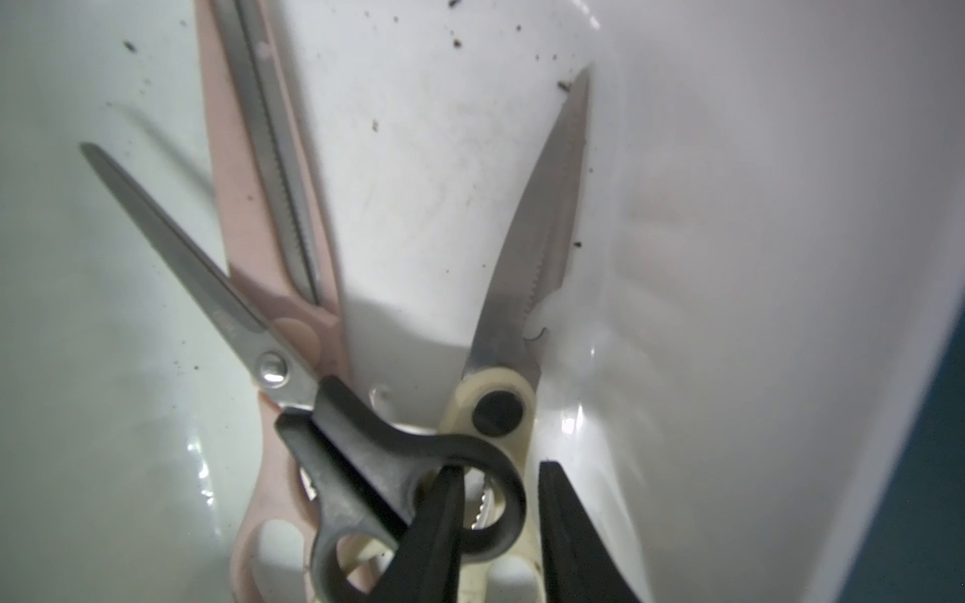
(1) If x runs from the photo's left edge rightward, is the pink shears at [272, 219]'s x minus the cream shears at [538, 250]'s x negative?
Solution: yes
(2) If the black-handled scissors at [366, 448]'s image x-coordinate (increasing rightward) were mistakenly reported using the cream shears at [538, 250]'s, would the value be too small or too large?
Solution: too large
